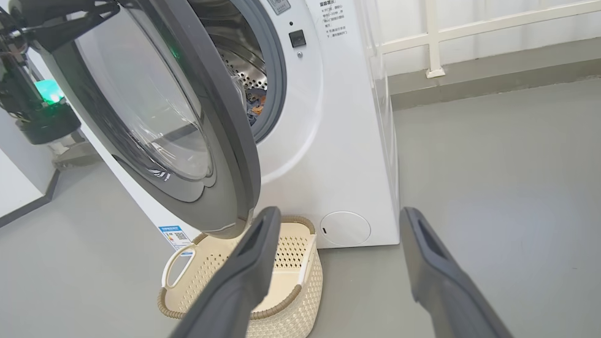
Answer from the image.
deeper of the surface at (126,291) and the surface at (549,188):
the surface at (126,291)
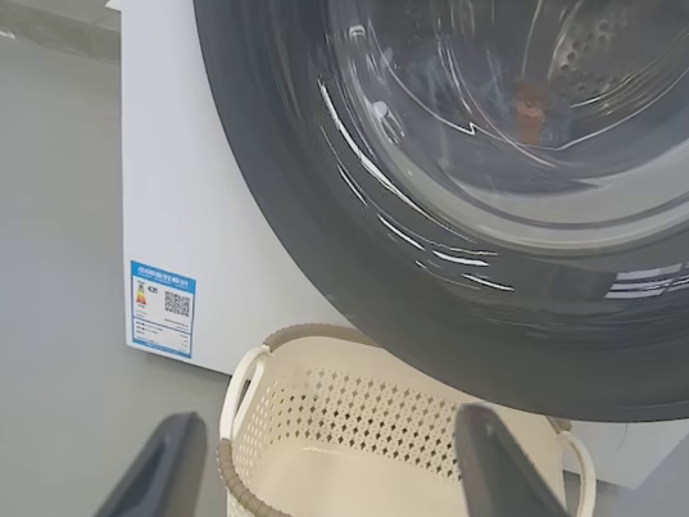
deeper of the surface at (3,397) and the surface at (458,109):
the surface at (3,397)
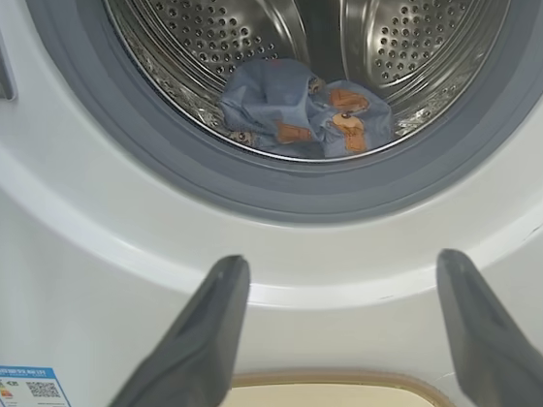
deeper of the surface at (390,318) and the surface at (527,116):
the surface at (390,318)
